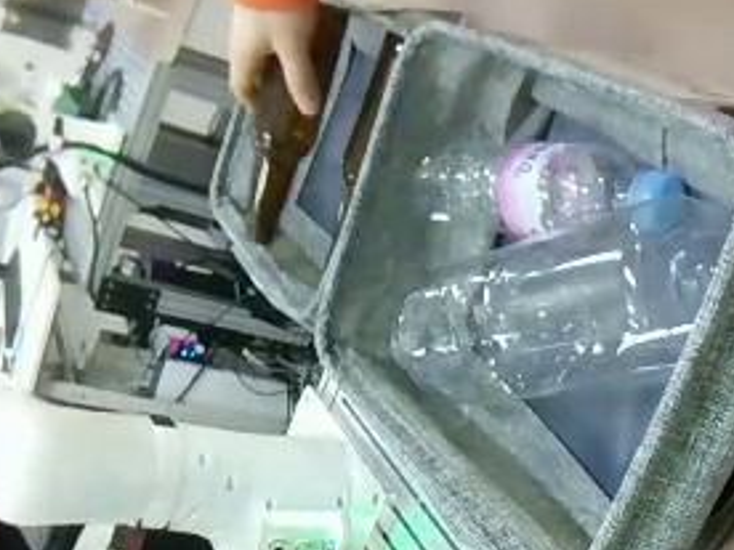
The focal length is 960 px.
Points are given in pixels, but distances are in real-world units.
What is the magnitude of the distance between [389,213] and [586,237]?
0.13m

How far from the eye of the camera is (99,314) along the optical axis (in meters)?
2.53

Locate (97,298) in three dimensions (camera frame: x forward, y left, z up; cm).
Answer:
(239.3, 68.6, -5.1)

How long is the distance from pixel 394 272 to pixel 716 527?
28.3 centimetres

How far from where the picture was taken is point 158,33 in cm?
227.3

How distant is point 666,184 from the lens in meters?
0.48

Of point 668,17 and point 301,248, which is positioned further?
point 301,248

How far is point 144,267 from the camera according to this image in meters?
2.45

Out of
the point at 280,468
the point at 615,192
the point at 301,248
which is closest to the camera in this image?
the point at 615,192

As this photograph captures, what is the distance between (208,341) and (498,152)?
6.645ft

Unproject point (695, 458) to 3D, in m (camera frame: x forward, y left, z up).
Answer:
(0.366, -0.131, -0.072)

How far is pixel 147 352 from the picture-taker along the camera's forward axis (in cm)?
258.6

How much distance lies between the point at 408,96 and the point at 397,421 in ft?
0.64

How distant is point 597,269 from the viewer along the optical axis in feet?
1.72

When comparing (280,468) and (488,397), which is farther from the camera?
(280,468)

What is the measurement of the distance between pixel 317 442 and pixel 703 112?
71.8 cm

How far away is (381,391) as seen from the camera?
570 millimetres

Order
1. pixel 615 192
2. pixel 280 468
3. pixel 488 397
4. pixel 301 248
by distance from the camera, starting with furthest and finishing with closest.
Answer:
pixel 280 468 → pixel 301 248 → pixel 488 397 → pixel 615 192

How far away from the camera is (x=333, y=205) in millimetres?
835

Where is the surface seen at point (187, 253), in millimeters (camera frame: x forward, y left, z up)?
(2593, 487, 63)

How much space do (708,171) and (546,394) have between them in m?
0.16

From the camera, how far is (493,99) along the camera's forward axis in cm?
59.7

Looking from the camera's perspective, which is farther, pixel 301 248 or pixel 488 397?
pixel 301 248
